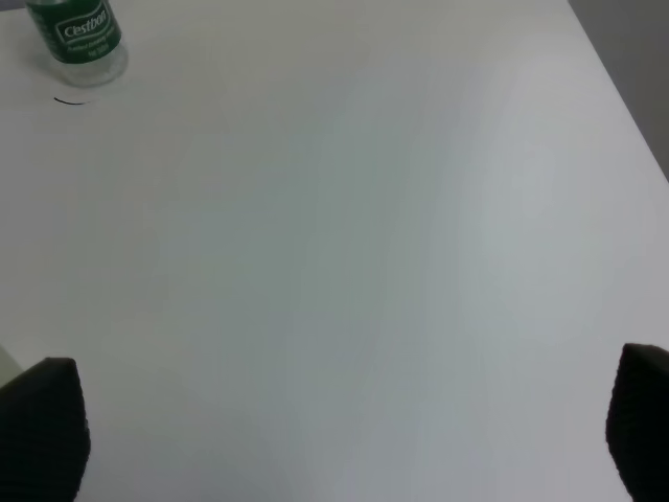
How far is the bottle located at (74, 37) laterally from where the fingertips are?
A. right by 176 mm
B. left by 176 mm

B

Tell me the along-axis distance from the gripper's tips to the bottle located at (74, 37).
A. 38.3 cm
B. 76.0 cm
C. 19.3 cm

A

